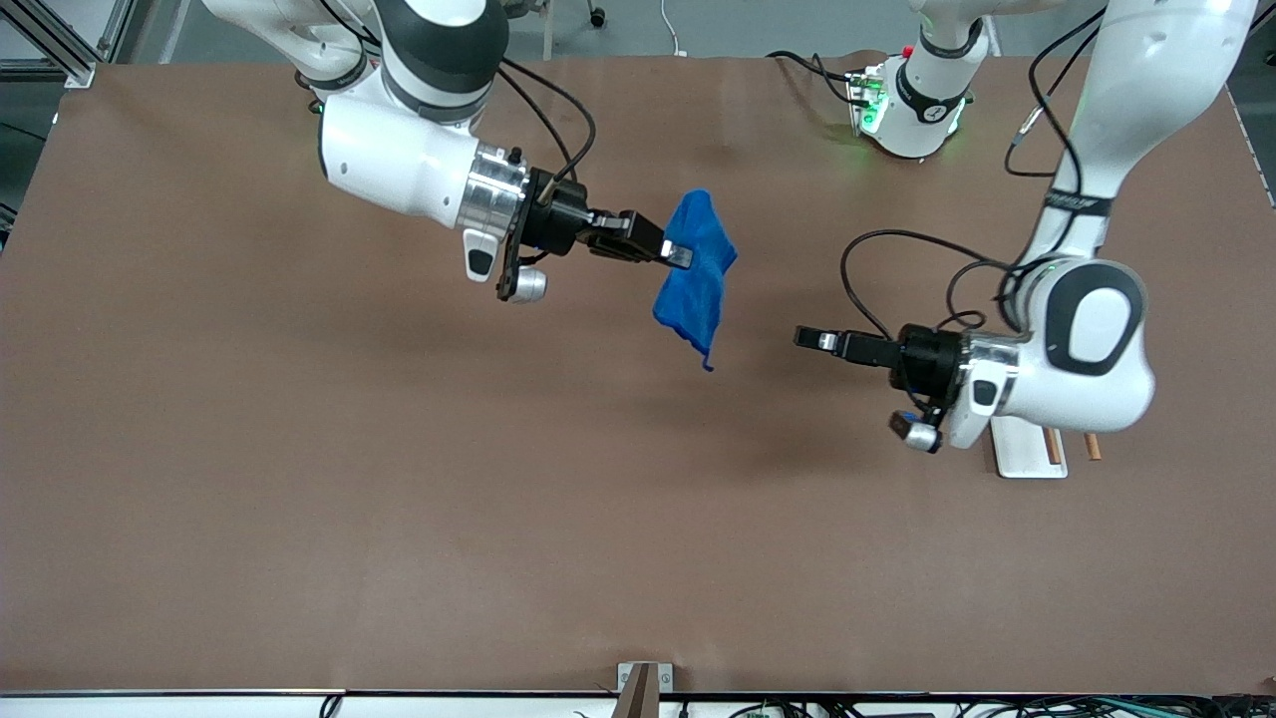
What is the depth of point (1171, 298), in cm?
117.1
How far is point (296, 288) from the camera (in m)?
1.212
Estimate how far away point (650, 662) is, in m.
0.974
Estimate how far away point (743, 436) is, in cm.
109.7
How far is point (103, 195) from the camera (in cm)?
128.9
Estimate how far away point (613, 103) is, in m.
1.338
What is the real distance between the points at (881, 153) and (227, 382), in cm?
129.6
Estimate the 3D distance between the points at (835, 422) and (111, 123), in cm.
156.8
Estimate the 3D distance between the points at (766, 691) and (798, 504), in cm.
28.2
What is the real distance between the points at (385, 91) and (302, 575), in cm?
79.9
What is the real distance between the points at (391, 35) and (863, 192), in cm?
98.2
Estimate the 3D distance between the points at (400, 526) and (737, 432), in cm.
57.5
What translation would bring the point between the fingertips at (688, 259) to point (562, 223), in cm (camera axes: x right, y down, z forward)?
-12.5, -2.1, -8.1
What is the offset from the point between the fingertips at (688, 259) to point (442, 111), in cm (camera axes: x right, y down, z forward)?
-22.9, -11.5, -11.3
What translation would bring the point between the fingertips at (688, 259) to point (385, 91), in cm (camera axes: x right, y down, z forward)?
-28.2, -13.5, -10.8
